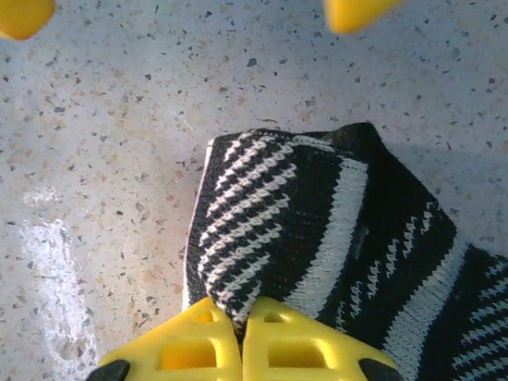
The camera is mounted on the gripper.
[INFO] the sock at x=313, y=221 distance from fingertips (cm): 3.2
